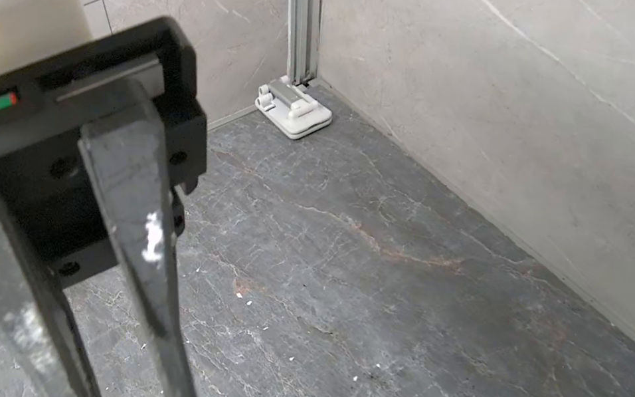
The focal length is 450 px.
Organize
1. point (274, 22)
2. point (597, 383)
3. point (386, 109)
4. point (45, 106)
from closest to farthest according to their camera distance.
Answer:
1. point (45, 106)
2. point (597, 383)
3. point (386, 109)
4. point (274, 22)

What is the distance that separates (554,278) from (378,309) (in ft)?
0.54

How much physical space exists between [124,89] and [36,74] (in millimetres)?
24

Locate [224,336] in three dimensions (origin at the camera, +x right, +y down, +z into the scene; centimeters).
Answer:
(-9.2, 12.9, 42.7)

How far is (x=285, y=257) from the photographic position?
50.3 cm

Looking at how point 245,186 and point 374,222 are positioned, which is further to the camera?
point 245,186

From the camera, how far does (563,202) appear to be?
0.51 m

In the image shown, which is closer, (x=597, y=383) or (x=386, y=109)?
(x=597, y=383)

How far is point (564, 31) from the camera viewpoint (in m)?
0.47

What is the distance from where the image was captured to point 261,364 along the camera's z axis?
41.1cm

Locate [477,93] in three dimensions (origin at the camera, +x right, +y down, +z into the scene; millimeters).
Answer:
(150, -93, 549)

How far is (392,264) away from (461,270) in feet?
0.21

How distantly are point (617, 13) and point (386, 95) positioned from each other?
0.27 metres

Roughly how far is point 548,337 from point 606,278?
0.246 ft

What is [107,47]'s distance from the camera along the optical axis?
0.12 meters

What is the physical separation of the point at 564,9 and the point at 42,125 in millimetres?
454

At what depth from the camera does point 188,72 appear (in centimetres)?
13.2

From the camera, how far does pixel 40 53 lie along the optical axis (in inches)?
4.43

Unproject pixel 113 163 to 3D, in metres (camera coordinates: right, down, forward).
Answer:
(-0.049, -0.009, 0.103)

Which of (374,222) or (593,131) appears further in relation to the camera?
(374,222)

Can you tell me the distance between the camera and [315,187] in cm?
58.0

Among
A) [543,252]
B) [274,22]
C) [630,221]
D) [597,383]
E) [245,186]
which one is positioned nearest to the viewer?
[597,383]

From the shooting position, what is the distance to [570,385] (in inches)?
16.65
